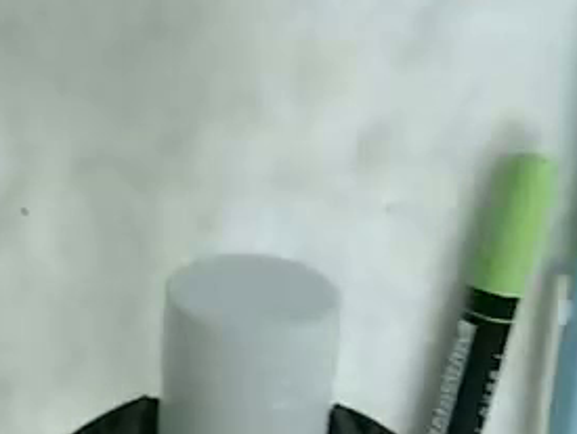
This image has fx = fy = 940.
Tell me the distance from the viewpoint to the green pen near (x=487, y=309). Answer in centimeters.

~18.5 cm

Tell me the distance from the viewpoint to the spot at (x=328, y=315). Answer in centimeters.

~11.8 cm

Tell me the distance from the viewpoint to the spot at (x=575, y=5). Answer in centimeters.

~17.9 cm

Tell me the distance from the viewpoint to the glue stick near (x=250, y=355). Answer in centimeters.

~11.6 cm

